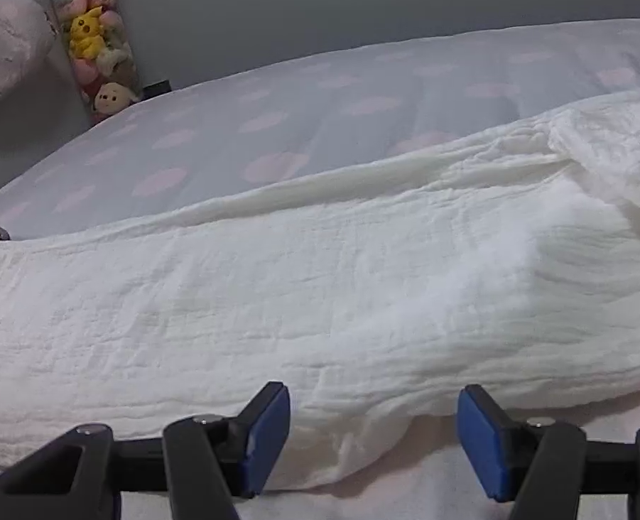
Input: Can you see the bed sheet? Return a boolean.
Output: true
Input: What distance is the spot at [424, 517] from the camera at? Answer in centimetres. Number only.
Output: 17.6
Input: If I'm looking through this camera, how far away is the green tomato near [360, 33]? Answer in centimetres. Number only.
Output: not found
